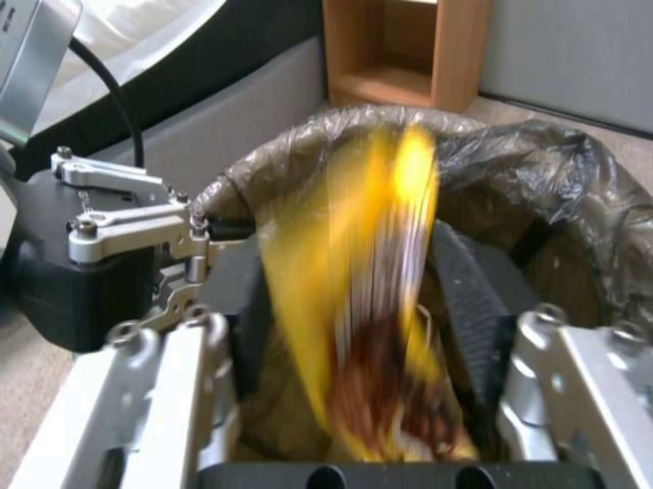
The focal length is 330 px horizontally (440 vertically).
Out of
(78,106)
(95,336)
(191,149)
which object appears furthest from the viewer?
(191,149)

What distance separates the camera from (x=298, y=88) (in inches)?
40.83

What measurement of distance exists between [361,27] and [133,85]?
0.765 metres

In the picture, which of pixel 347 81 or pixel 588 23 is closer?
pixel 588 23

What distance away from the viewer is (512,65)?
103.4 centimetres

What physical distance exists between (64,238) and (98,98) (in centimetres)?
66.7

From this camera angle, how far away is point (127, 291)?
14.9cm

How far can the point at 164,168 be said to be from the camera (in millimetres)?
784

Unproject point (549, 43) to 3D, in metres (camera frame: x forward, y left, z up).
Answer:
(0.941, -0.642, 0.434)

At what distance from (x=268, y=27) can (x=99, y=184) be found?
85.7 centimetres

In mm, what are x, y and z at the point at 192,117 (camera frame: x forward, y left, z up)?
(801, 327, 230)

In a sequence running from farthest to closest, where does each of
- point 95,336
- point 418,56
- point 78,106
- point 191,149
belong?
1. point 418,56
2. point 191,149
3. point 78,106
4. point 95,336

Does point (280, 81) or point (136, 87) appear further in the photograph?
point (280, 81)

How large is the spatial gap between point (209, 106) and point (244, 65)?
0.137 m

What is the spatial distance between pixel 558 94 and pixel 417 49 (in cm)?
47.7

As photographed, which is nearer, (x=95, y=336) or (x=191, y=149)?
(x=95, y=336)

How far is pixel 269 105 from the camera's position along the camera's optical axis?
0.954 m

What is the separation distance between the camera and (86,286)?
0.431ft

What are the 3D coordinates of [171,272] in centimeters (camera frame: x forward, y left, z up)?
(17.3, 8.2, -1.1)

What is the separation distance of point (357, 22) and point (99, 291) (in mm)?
1164

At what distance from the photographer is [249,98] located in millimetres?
892

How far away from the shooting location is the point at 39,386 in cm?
59.2

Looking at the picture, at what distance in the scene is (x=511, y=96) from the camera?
1078 mm
